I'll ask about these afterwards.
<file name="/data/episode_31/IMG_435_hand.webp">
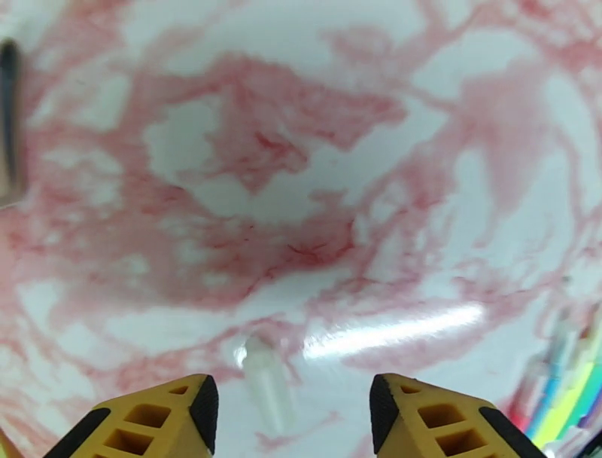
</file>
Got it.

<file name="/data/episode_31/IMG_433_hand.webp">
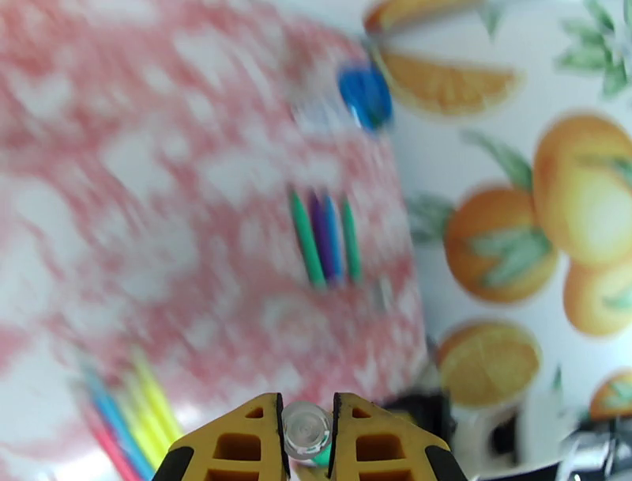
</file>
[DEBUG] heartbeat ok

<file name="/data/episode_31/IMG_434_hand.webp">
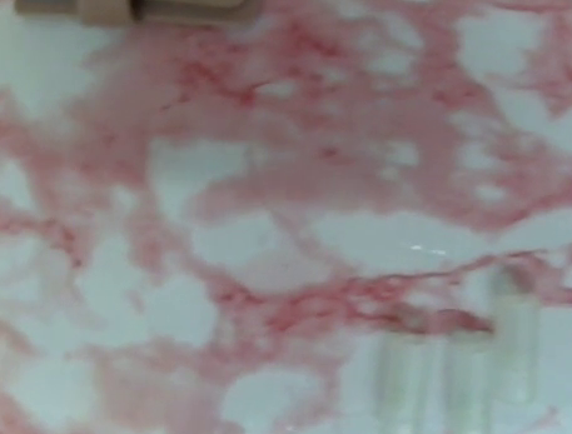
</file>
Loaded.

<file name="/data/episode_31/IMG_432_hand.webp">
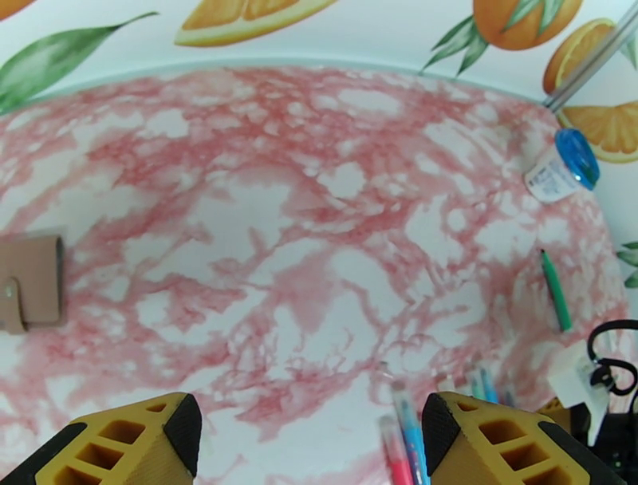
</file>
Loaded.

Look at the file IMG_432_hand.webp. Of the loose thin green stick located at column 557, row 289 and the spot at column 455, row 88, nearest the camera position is the loose thin green stick located at column 557, row 289.
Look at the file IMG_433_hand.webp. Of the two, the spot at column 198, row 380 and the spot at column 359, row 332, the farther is the spot at column 359, row 332.
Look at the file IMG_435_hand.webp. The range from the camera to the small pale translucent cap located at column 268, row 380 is 12.5 cm.
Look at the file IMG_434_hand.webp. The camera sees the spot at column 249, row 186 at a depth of 17.5 cm.
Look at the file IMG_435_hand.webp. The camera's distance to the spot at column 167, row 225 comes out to 10.6 cm.
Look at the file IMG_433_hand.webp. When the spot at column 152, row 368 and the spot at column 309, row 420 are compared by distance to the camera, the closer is the spot at column 309, row 420.
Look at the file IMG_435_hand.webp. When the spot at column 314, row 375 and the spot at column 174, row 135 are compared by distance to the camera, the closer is the spot at column 174, row 135.
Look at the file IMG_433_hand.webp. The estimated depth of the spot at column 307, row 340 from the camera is 39.6 cm.
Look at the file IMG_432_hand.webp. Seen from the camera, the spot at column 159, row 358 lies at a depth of 22.7 cm.
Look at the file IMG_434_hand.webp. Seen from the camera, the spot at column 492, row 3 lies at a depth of 15.8 cm.
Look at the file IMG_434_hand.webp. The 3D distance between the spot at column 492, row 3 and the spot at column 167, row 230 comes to 13.5 cm.
